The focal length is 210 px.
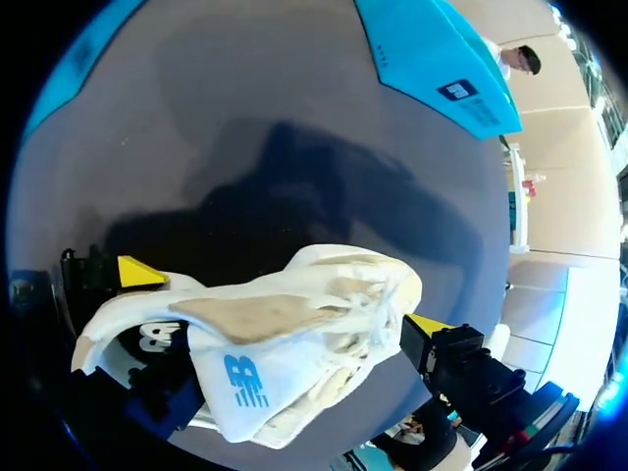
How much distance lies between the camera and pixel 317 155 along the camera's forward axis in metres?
0.19

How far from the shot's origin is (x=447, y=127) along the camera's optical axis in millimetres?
300

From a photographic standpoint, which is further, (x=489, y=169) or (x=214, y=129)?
(x=489, y=169)

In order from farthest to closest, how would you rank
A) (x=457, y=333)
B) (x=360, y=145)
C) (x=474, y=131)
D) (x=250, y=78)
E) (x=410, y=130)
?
(x=474, y=131), (x=410, y=130), (x=360, y=145), (x=250, y=78), (x=457, y=333)

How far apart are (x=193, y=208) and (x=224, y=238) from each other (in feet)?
0.12

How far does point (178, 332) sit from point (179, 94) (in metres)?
0.20

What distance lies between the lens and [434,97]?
239mm

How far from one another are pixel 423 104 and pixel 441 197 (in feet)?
0.54

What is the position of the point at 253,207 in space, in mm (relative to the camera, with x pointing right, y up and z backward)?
(-62, 28, -164)

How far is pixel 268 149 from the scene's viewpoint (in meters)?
0.16

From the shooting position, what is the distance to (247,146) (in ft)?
0.51

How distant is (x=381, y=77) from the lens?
21.2cm

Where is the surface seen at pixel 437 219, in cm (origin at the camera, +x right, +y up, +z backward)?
(16.6, 3.3, -28.3)

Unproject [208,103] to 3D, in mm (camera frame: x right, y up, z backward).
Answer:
(-107, 124, -132)

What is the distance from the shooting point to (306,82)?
0.17 meters

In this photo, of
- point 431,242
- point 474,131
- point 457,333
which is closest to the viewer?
point 457,333

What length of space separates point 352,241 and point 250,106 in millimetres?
169

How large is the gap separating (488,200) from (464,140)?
0.17m

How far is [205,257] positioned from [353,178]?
16.1 cm

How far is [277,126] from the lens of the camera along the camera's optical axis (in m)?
0.17

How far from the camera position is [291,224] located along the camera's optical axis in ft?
0.59

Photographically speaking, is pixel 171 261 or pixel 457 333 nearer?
pixel 457 333

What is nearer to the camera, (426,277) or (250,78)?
(250,78)
